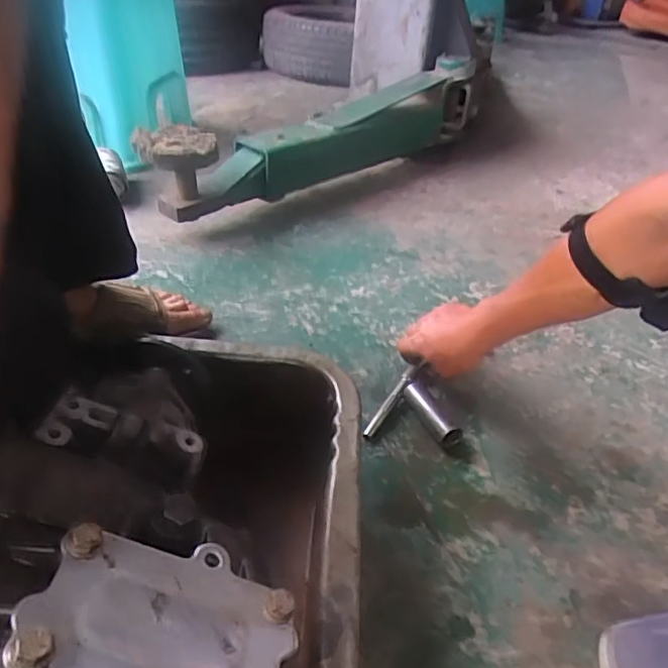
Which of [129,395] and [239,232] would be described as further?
[239,232]

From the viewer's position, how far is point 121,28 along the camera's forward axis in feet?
3.27

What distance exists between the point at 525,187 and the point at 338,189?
44.8 centimetres

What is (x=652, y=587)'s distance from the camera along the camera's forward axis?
50.5cm

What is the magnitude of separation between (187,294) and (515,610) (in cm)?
56.5

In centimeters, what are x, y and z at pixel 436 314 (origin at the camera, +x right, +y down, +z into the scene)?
(11.4, -2.2, 65.7)

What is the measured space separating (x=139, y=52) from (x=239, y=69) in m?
0.93

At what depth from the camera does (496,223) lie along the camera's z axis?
1.12m

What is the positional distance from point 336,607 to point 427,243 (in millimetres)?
759

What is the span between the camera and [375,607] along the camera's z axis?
47.1 cm

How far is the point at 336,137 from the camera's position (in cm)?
103.4

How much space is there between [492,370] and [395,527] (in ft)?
0.88

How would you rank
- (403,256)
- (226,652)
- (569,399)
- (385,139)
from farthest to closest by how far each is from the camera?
(385,139)
(403,256)
(569,399)
(226,652)

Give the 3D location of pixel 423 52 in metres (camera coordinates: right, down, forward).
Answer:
(0.219, -0.689, 1.444)

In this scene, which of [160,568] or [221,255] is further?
[221,255]

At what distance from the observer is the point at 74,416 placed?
406 millimetres

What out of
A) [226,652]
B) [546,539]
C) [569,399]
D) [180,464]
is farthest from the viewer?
[569,399]

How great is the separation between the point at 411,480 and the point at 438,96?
949 mm

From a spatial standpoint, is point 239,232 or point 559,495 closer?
point 559,495

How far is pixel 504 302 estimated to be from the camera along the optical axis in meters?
0.55

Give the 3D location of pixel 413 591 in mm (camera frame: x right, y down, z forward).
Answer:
(65, 212, 484)

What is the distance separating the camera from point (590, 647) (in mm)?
453

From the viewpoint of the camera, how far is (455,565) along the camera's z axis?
1.662ft
